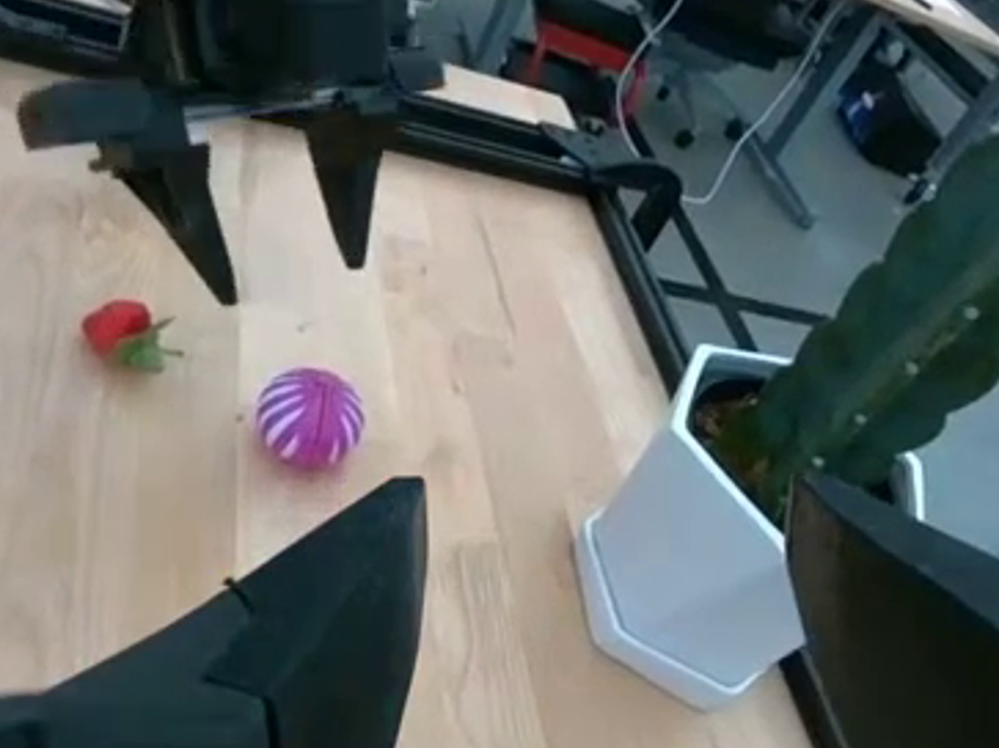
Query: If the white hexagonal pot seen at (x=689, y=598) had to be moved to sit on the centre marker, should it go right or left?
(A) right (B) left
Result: (B) left
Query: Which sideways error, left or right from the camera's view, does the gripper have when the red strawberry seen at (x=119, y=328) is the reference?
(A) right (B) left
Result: (A) right
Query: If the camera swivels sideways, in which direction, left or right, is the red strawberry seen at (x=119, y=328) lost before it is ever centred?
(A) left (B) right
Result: (B) right
